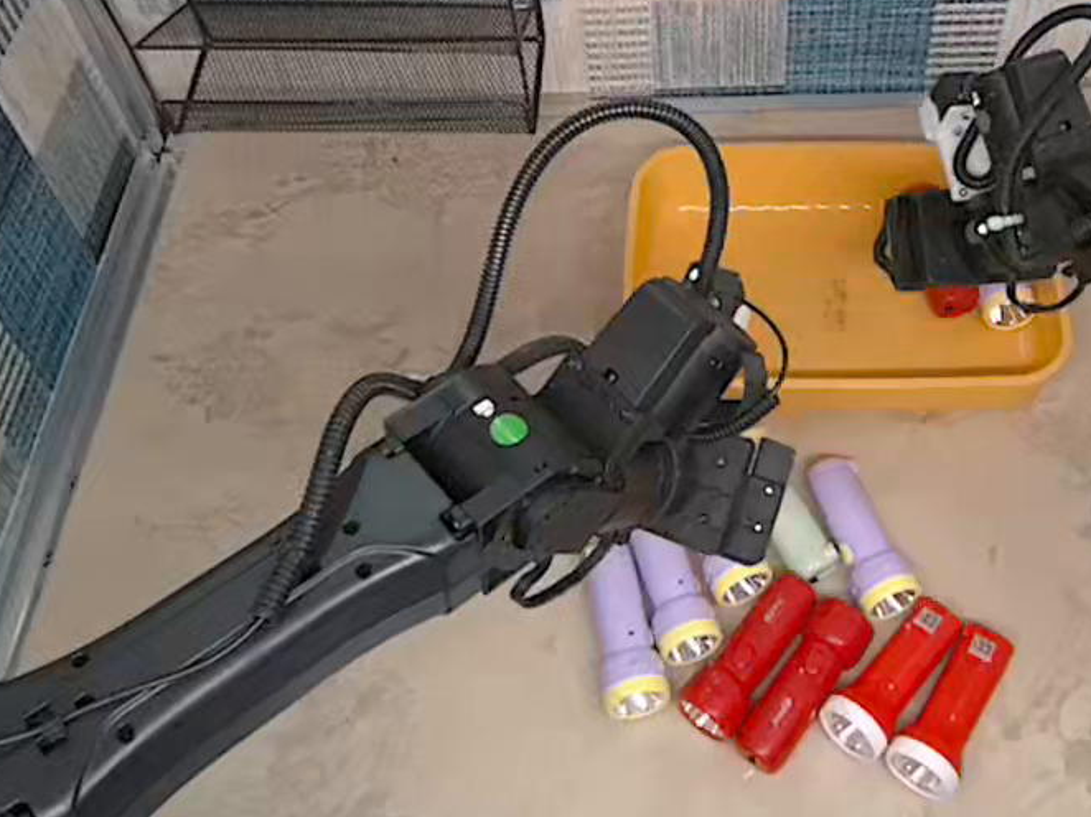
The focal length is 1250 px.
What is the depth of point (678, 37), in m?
1.202
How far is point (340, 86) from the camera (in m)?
1.246
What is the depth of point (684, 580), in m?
0.883
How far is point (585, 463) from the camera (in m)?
0.524
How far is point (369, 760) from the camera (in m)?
0.848
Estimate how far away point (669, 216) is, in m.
1.104
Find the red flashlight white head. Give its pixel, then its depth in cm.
(890, 682), 83.7 cm
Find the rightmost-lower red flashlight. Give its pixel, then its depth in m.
(925, 756), 0.797 m
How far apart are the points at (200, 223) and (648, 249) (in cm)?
41.6
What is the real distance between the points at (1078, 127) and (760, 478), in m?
0.278
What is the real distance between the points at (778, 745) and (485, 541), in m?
0.412
